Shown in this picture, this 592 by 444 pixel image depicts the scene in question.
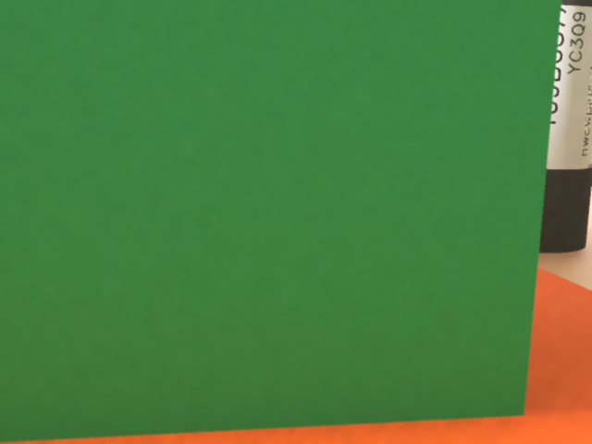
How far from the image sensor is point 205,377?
0.911ft

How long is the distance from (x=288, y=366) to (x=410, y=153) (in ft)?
0.205

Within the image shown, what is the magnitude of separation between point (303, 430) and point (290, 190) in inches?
2.45

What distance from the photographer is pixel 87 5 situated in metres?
0.253

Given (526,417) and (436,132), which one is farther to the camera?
(526,417)

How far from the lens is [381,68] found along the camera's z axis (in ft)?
0.900

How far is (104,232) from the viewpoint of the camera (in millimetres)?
264

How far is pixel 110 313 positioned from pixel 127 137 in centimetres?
4.3

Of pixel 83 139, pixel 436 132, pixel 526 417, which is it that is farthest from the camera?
pixel 526 417

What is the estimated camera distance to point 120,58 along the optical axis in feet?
0.844

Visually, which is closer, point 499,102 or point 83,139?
point 83,139

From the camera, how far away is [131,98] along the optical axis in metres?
0.260

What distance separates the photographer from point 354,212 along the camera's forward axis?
11.01 inches

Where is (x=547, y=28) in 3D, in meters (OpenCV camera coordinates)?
(0.064, -0.049, 0.284)

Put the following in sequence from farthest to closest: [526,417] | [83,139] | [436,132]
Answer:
[526,417] → [436,132] → [83,139]

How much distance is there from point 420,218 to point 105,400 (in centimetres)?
9.1

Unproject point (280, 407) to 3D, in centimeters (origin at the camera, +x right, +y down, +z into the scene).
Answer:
(-0.4, 4.7, 28.4)

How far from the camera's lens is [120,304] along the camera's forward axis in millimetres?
268

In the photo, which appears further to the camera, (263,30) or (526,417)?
(526,417)

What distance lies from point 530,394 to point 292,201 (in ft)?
0.327

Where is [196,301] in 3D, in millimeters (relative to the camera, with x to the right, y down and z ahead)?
(-24, 19, 273)

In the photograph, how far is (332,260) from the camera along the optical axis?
280mm

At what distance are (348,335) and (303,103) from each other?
0.200 ft
